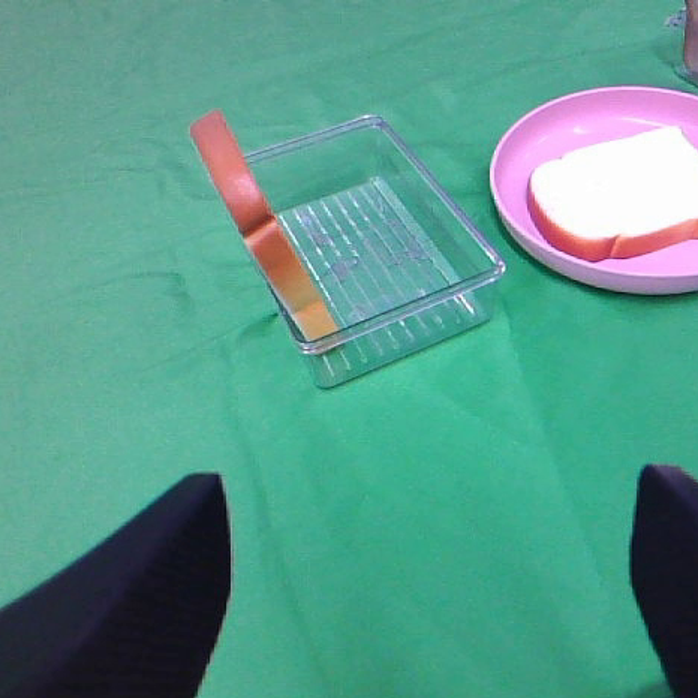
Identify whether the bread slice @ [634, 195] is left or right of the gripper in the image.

Right.

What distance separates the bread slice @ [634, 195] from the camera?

50.9 cm.

